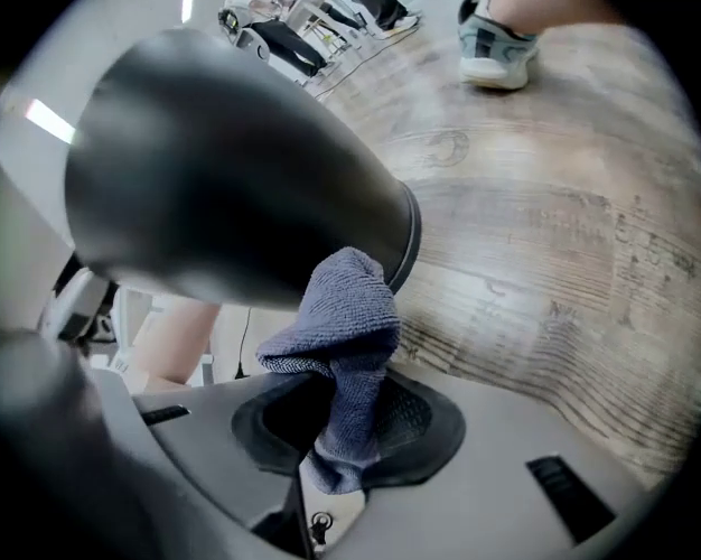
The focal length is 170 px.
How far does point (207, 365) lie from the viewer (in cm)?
102.4

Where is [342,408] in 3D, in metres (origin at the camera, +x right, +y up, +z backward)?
(-0.004, -0.066, -0.075)

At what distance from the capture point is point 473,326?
0.12 metres

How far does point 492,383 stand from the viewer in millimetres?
103

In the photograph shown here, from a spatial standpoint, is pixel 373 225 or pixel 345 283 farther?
pixel 373 225

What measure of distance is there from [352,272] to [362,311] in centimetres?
2.2

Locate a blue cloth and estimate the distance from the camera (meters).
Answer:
(343, 330), 0.066 meters

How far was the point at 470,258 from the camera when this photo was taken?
13.5cm

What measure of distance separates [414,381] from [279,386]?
60 mm

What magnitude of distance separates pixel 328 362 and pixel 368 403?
1.17 inches

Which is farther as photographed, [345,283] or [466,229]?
[466,229]

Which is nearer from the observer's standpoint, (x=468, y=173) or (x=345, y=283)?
(x=345, y=283)

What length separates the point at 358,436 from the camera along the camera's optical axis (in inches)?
2.95

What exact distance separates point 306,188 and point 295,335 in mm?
80

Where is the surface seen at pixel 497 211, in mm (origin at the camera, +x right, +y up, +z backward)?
(137, 64, -121)

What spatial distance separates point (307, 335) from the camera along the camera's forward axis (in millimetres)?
70

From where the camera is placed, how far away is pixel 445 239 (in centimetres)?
15.5

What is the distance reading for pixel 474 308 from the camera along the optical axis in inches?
5.01
